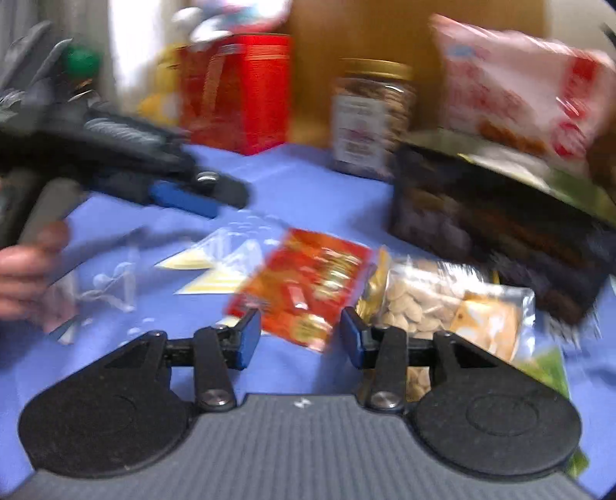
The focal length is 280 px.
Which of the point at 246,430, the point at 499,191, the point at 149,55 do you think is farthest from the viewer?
the point at 149,55

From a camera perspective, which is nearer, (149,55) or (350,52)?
(350,52)

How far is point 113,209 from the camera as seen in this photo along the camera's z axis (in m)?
0.287

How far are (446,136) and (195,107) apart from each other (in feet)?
1.330

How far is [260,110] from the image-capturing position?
404 millimetres

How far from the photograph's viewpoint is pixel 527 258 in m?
0.156

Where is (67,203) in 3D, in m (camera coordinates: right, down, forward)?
(-0.132, -0.024, 0.122)

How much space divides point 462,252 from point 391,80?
223 mm

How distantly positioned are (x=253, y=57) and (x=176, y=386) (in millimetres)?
411

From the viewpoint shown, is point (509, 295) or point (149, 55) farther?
point (149, 55)

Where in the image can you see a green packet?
(550, 369)

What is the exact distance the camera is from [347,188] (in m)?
0.325

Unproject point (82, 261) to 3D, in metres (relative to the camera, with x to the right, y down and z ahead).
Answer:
(-0.203, 0.014, 0.210)

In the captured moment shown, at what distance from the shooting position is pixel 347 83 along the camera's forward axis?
31.2 cm

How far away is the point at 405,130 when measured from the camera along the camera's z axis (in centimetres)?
32.5

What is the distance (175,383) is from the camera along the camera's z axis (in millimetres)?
122

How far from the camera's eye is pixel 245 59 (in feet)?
1.112

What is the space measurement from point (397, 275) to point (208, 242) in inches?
6.04
